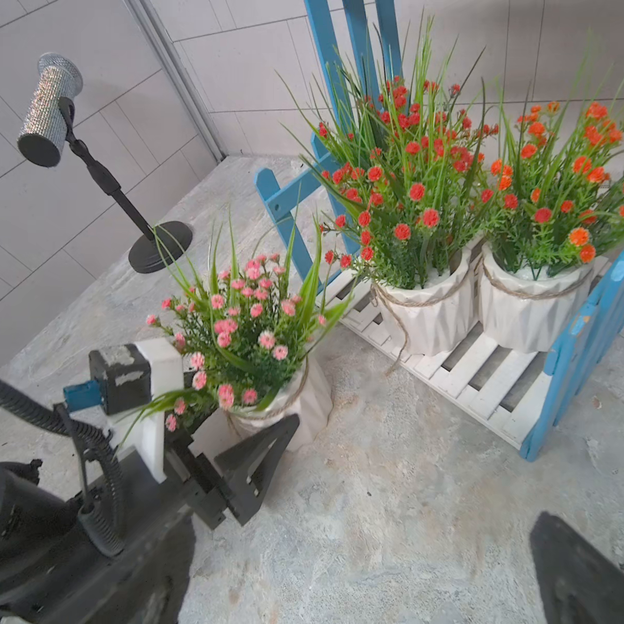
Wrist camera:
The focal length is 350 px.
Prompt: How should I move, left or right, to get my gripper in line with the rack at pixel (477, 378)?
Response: Right.

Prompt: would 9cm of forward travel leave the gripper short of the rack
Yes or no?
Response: Yes.

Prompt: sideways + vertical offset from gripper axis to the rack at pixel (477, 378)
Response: Right 10.4cm / down 9.9cm.

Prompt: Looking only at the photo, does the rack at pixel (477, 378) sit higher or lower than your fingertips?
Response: Higher.

